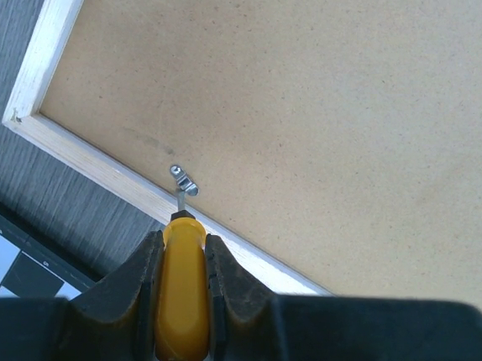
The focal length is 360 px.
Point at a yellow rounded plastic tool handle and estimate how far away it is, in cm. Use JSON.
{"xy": [187, 356], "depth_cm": 5.1}
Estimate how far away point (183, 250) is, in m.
0.118
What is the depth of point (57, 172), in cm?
24.2
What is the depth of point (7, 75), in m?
0.225
